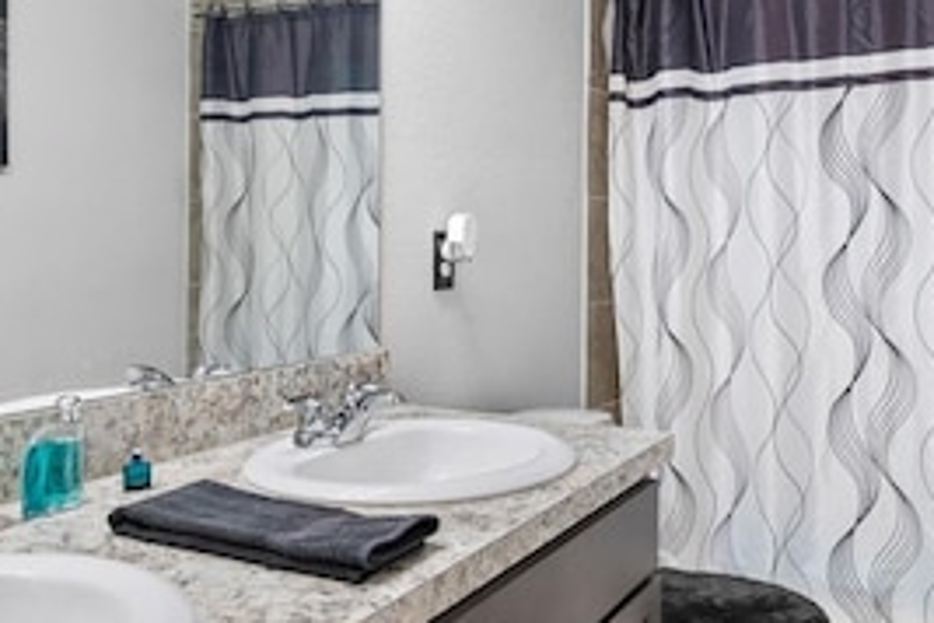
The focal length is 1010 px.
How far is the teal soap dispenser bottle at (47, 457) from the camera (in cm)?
119.3
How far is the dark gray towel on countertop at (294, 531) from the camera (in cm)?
106.5
